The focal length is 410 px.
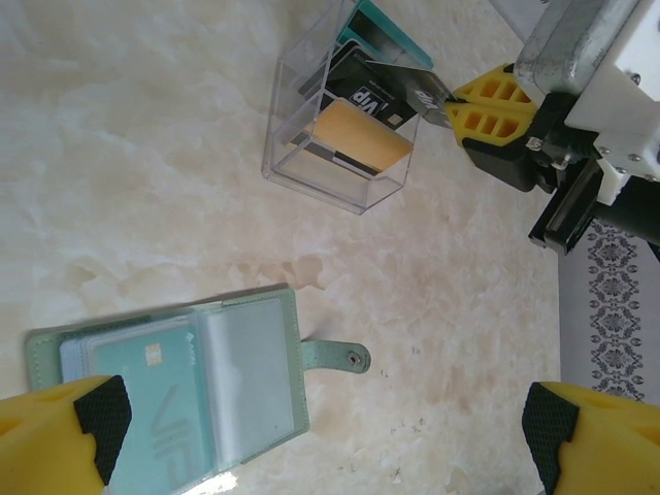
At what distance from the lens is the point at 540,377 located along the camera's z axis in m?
0.623

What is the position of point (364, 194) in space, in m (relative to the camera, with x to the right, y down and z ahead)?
(0.036, -0.050, 0.358)

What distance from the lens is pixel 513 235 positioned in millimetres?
581

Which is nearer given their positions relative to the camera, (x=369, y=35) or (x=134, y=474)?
(x=134, y=474)

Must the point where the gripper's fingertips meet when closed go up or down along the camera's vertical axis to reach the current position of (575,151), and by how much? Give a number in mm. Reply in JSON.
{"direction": "up", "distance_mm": 70}

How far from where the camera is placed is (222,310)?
0.824 ft

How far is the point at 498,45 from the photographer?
593 mm

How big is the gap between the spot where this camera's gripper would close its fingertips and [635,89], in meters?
0.134

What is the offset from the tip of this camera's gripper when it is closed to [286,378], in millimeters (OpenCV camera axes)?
(-26, 53, 184)

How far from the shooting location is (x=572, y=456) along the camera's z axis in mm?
77

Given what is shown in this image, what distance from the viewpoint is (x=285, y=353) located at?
0.279 metres

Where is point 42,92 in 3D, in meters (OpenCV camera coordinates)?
(-0.138, -0.078, 0.197)

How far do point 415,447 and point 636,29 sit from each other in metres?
0.371

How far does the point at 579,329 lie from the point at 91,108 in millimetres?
785

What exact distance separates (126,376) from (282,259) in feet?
0.415

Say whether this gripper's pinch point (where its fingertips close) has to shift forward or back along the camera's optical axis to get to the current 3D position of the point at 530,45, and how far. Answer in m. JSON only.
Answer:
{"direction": "forward", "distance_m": 0.045}

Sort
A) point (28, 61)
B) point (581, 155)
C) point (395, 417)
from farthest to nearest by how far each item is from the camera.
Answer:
point (395, 417) > point (28, 61) > point (581, 155)

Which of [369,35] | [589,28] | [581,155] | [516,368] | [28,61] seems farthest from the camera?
[516,368]

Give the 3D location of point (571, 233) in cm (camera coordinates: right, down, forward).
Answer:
(11.1, -0.8, 18.0)

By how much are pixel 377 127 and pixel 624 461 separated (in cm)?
25.4

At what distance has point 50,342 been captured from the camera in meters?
0.193

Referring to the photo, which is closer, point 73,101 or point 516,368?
point 73,101

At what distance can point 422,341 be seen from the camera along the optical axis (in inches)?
16.06

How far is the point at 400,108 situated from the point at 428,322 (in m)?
0.216

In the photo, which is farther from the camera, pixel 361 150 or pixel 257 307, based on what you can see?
pixel 361 150

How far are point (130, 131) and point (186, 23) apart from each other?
3.30 inches

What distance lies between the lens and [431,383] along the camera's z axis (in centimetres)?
41.5
